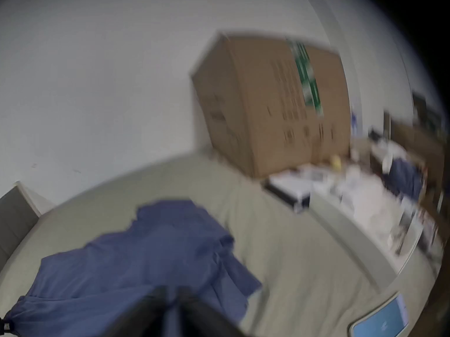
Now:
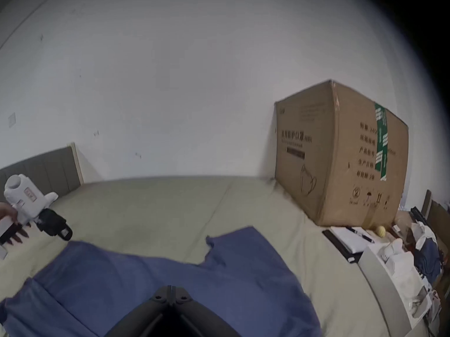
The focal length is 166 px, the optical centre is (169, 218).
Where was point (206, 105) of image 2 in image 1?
[122, 101]
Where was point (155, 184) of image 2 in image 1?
[99, 193]
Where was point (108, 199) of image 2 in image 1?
[60, 224]
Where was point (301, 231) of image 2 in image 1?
[235, 195]
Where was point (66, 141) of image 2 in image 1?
[12, 183]
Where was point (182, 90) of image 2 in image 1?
[95, 95]
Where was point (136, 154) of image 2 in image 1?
[75, 171]
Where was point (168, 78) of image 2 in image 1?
[79, 89]
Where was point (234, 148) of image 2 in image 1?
[162, 132]
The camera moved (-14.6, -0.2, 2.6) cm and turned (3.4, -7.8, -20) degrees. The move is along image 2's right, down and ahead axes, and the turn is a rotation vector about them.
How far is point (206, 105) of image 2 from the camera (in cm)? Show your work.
Same point in image 1: (122, 101)
Lens distortion: too large to triangulate
Estimated depth ~ 85.2 cm
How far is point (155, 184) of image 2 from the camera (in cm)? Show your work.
Same point in image 1: (99, 193)
Lens distortion: too large to triangulate
Estimated depth ~ 97.6 cm
